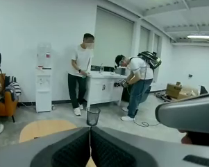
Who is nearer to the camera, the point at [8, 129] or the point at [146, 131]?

The point at [8, 129].

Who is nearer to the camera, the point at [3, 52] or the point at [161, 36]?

The point at [3, 52].

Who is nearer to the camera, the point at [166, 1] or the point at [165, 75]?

The point at [166, 1].

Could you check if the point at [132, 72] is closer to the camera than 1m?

No.

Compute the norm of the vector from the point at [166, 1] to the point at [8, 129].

Approx. 4.04m.

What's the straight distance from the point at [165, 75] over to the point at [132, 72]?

Approx. 3.75m.

